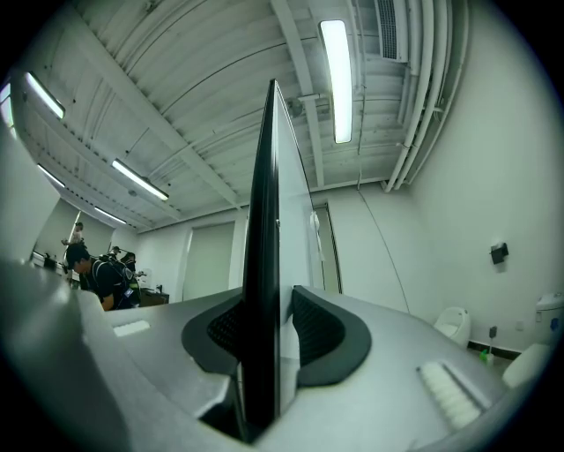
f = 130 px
- camera depth of the whiteboard at column 262, row 264: 0.08 m
- camera depth of the spot at column 314, row 194: 2.19 m
- camera depth of the spot at column 256, row 198: 0.10 m
- camera depth of the spot at column 379, row 197: 1.77 m
- camera depth of the spot at column 347, row 241: 1.69 m
